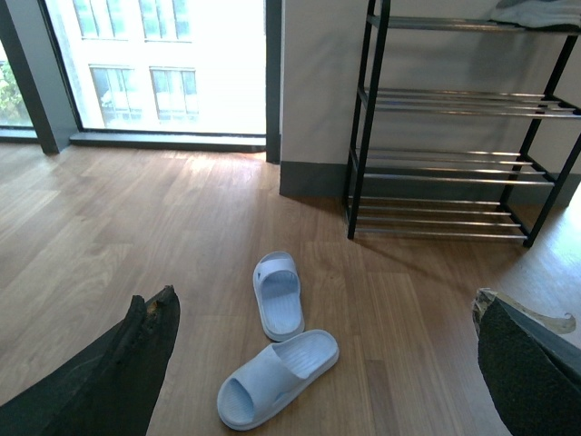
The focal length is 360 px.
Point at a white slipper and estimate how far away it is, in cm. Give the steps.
Position in the image: (260, 388)
Edges: (222, 420), (328, 333)
Span in pixels = sqrt((328 - 222)**2 + (420 - 333)**2) = 137 px
Physical span ~ 22.3 cm
Depth = focal length * physical span / span in pixels = 360 * 22.3 / 137 = 58.6 cm
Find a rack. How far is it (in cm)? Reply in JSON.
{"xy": [418, 215], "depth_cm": 104.1}
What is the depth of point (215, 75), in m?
1.447
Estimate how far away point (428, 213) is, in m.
1.046
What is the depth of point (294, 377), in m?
0.561
